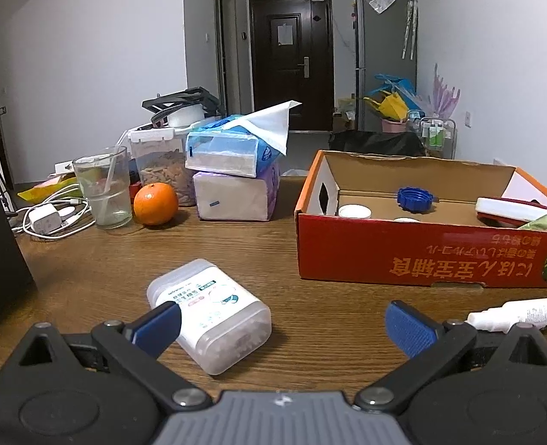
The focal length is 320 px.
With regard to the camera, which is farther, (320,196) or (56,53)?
(56,53)

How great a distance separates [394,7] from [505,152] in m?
1.95

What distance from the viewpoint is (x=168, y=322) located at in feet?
0.40

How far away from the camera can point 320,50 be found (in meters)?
4.03

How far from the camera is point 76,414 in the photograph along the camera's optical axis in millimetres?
46

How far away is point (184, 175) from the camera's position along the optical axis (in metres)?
0.45

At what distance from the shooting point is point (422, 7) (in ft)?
6.67

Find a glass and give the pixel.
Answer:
[103, 187]

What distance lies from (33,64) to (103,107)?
3.936 ft

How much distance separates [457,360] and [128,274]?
32.8cm

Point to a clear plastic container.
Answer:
[209, 316]

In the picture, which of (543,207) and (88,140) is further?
(88,140)

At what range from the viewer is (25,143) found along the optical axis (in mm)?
2832

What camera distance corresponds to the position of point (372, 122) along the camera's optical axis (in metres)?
2.74

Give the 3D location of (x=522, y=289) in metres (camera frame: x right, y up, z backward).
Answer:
(0.255, -0.069, -0.251)

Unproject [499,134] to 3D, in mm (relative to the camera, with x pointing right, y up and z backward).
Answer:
(1057, 417, -1191)

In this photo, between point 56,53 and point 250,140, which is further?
point 56,53

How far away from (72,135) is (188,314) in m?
3.34

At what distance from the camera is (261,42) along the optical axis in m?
4.08
